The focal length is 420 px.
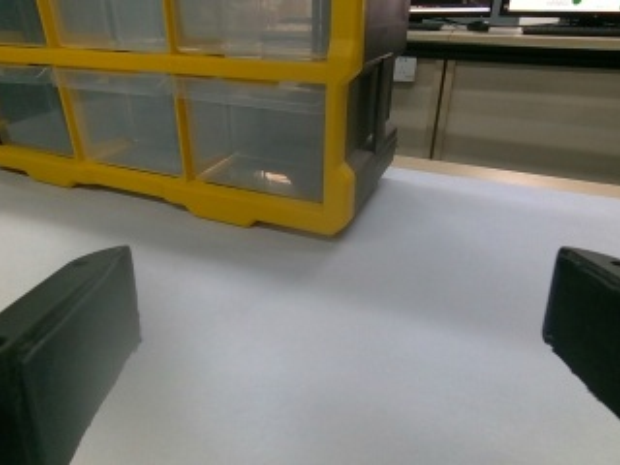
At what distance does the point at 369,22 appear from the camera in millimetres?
248

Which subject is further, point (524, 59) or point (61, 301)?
point (524, 59)

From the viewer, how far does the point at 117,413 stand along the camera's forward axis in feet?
0.575

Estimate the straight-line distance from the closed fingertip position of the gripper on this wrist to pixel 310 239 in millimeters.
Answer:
193

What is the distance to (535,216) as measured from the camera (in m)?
0.337

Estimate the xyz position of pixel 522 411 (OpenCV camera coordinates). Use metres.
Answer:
(0.089, 0.076, 0.178)

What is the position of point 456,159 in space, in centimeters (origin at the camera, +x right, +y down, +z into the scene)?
(49.0, -24.4, 142.1)

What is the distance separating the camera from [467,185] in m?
0.392

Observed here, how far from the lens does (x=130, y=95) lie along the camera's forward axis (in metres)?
0.327

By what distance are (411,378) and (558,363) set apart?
0.072 m

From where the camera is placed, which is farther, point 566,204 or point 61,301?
point 566,204

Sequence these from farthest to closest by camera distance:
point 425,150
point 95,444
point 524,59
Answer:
point 425,150 → point 524,59 → point 95,444

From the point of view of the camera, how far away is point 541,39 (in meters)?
1.138

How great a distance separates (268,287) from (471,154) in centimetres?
130.4

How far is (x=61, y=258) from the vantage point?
27.8 centimetres

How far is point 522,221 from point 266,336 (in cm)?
22.7

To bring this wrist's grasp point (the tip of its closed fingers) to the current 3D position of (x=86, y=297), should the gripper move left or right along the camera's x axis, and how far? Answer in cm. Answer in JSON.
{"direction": "left", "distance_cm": 4.6}

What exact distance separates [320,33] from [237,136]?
9.5 centimetres

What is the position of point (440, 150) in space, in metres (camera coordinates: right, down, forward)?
(0.439, -0.278, 1.426)

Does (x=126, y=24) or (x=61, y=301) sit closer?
(x=61, y=301)

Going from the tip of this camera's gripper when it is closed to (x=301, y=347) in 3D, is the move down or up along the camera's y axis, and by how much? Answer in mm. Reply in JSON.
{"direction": "down", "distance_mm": 51}

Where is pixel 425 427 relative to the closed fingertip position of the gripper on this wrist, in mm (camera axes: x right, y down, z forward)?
(40, 72, 58)

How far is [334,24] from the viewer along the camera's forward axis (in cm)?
23.8

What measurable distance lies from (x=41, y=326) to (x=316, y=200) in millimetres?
243

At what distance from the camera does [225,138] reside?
308 mm

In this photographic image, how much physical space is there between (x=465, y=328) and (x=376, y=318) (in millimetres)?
47

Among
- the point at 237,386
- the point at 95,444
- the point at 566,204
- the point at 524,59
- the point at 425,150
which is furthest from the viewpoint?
the point at 425,150
